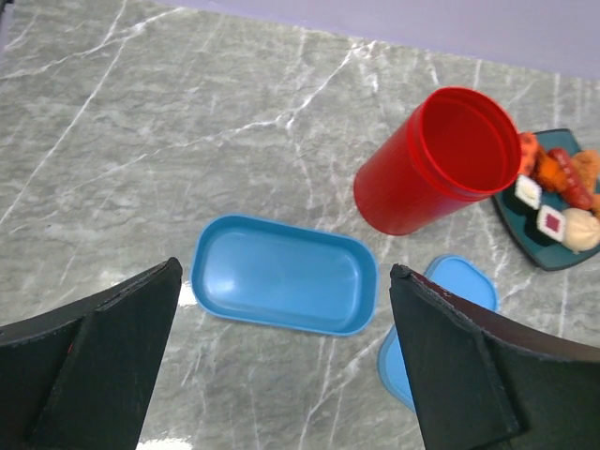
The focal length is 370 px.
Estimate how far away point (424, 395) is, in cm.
10.9
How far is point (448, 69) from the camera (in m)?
0.546
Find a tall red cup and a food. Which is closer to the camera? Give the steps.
Tall red cup: pixel (453, 155), depth ≈ 39.5 cm
Food: pixel (582, 227), depth ≈ 46.9 cm
Comparison: 39.5 < 46.9
Closer: tall red cup
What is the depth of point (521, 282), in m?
0.478
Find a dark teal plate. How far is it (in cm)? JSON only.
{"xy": [553, 258], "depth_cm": 47.6}
